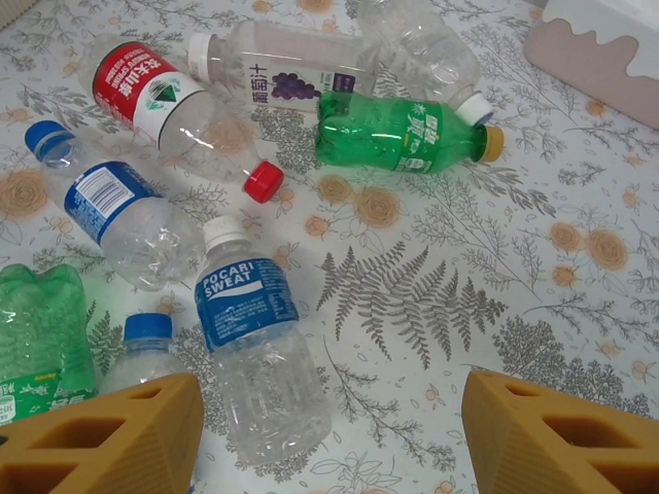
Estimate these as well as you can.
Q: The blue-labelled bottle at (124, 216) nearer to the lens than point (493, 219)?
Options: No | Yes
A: Yes
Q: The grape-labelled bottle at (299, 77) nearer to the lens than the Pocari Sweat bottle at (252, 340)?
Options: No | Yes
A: No
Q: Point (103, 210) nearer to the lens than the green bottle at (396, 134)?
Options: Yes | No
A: Yes
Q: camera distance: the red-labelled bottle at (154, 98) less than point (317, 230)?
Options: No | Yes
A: Yes
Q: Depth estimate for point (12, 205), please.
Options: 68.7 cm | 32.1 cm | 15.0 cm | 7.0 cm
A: 32.1 cm
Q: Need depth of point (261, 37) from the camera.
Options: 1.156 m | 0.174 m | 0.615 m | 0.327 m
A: 0.327 m
